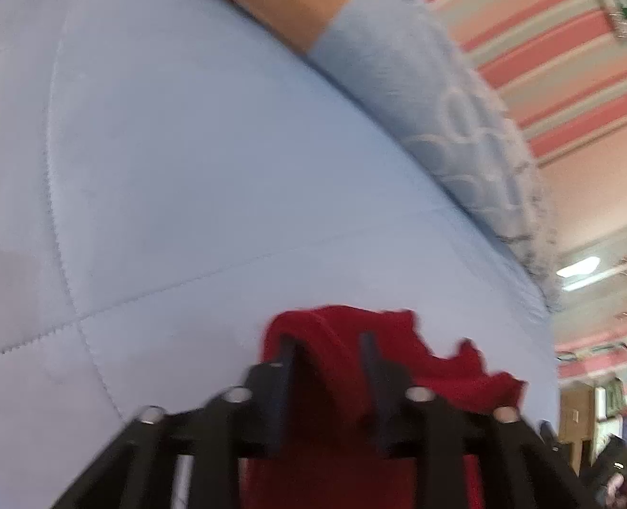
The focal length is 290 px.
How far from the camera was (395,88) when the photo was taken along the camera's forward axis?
1.102 feet

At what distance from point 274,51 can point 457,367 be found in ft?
1.413

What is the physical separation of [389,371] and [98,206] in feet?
0.578

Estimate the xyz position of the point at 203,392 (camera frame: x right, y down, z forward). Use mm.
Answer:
(-64, 78, 147)

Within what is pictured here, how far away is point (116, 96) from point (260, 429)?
0.764 feet

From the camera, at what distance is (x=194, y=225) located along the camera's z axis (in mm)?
179

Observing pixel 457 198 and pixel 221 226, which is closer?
pixel 221 226

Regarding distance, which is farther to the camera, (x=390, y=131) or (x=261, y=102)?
(x=390, y=131)

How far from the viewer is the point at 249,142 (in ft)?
0.759

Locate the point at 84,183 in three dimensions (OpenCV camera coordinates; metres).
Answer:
(-0.141, -0.045, 0.136)

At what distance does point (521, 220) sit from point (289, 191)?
0.519 m

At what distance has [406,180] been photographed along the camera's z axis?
0.384m

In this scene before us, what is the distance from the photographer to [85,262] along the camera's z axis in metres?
0.128

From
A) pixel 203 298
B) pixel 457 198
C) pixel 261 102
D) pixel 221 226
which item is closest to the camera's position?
pixel 203 298

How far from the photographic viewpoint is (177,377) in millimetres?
142

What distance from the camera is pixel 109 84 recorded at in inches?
6.23

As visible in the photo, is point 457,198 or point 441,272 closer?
point 441,272

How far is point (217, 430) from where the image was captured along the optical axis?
6.3 cm

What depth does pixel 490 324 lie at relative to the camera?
428 mm

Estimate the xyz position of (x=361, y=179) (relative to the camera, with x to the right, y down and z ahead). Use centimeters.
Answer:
(5.3, -8.3, 31.4)

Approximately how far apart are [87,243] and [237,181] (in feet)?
0.385

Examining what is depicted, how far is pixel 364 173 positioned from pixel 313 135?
0.242ft

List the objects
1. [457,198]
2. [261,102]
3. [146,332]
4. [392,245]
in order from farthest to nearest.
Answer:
[457,198], [392,245], [261,102], [146,332]
